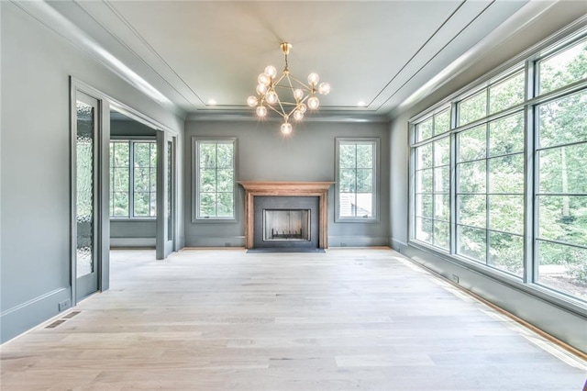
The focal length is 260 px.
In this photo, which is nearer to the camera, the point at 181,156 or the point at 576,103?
the point at 576,103

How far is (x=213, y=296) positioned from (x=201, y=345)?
1104 millimetres

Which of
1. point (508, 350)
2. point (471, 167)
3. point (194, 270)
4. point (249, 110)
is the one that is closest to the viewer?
point (508, 350)

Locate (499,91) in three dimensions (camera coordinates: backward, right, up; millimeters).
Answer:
(-3104, 2418, 1222)

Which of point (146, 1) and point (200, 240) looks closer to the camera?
point (146, 1)

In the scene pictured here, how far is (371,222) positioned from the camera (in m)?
6.18

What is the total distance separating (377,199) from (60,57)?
5765 millimetres

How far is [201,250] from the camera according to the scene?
588cm

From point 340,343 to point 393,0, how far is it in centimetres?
304

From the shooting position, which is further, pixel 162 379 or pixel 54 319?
pixel 54 319

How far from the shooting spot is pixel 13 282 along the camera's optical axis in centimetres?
227

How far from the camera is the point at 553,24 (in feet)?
7.69

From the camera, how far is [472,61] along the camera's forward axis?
10.9 feet

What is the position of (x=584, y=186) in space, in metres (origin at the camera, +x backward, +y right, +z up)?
(-2.17, 2.39, 0.07)

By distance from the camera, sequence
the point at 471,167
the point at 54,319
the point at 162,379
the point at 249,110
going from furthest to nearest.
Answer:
the point at 249,110, the point at 471,167, the point at 54,319, the point at 162,379

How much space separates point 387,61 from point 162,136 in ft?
13.8

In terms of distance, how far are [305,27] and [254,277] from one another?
3332 mm

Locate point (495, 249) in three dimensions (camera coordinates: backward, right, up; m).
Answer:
(-3.12, 2.38, -0.63)

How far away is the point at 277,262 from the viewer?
16.2ft

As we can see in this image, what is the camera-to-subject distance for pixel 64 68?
283 centimetres

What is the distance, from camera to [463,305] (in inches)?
118

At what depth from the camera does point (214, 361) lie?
6.54ft

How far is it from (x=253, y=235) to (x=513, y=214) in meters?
4.61
